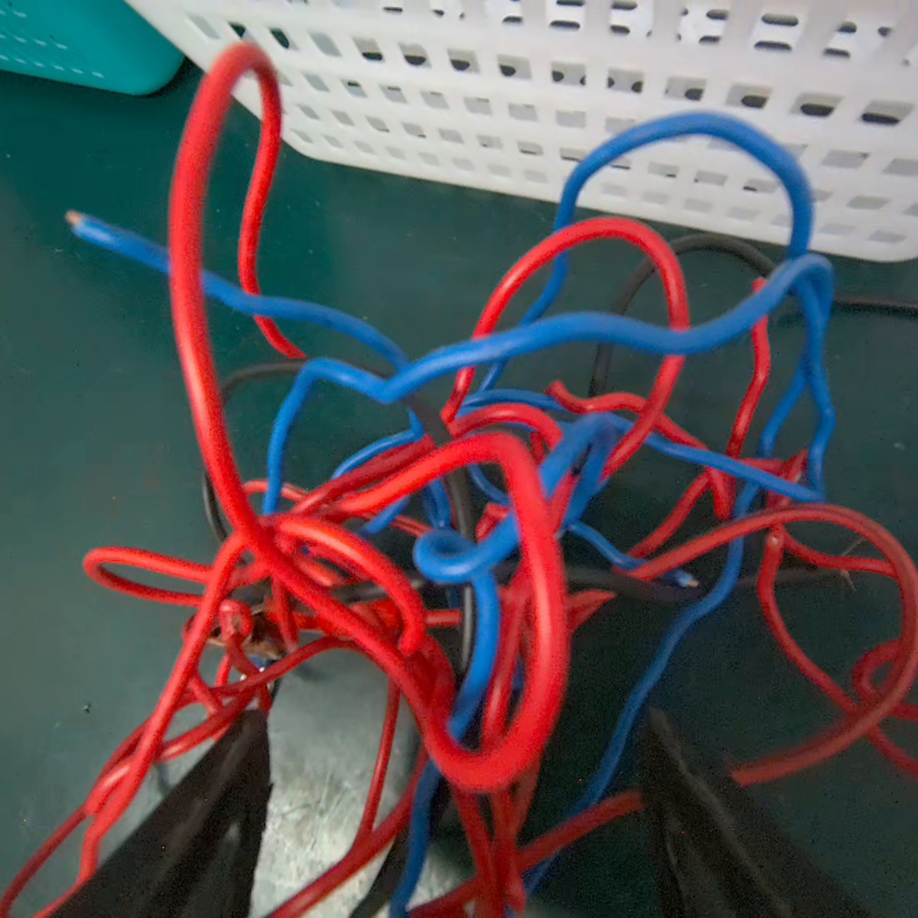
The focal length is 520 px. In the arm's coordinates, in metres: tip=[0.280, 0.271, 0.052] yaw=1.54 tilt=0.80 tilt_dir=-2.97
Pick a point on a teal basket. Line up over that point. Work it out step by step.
Teal basket: pixel (89, 43)
Where the gripper would land: (479, 705)
Error right in the image ~ -0.126 m
Error up in the image ~ 0.197 m
Image right, in the arm's axes = (cos(yaw), sin(yaw)) = (cos(1.54), sin(1.54)) = (0.031, 1.000)
Image up, in the arm's axes = (-sin(yaw), cos(yaw)) = (-1.000, 0.031)
Move = error right * image right + error up * image up = -0.126 * (0.031, 1.000) + 0.197 * (-1.000, 0.031) = (-0.201, -0.120) m
Target = tip + move = (0.280, 0.271) + (-0.201, -0.120) = (0.079, 0.151) m
Length of the move = sqrt((-0.201)**2 + (-0.120)**2) = 0.234 m
Lined up to begin with (within 0.02 m)? 0.234 >= 0.02, so no
